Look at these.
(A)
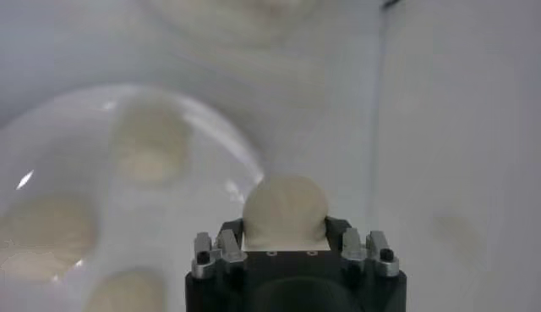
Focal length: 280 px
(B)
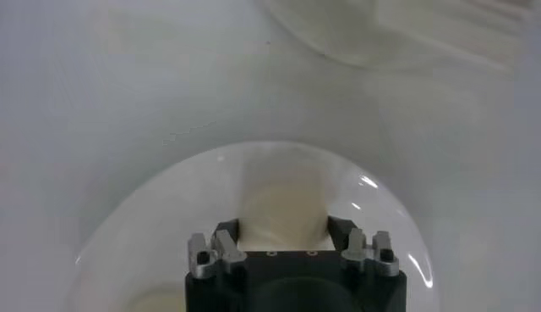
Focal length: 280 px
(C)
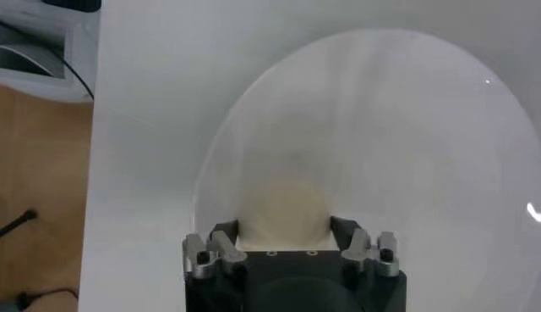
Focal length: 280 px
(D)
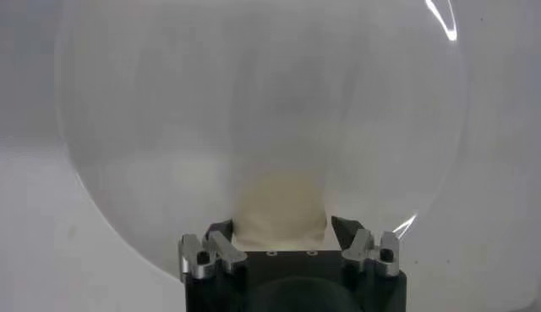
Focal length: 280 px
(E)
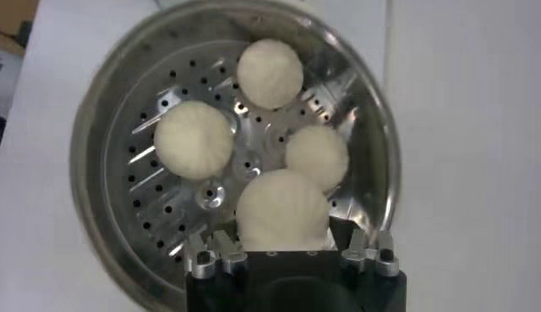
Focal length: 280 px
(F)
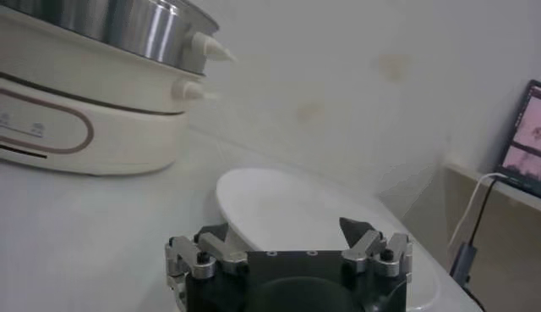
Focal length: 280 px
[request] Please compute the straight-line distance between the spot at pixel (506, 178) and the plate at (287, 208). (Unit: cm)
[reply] 51.1 cm
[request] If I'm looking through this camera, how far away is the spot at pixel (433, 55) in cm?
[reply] 68.1 cm
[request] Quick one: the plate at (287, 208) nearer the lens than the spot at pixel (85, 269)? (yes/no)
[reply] no
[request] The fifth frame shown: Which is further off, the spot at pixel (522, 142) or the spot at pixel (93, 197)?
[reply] the spot at pixel (522, 142)
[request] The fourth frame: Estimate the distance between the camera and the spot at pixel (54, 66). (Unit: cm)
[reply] 18.5 cm
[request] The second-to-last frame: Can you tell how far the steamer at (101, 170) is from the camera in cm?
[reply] 25.2 cm
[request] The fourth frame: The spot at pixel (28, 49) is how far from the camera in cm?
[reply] 18.0 cm
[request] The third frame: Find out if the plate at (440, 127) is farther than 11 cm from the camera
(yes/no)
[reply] yes
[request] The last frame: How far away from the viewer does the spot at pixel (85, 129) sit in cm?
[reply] 29.4 cm
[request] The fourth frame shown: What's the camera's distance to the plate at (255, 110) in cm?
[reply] 21.9 cm
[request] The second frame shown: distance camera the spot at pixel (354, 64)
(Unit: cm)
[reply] 25.6 cm
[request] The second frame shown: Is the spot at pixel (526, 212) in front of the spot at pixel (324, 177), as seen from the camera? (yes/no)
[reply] no
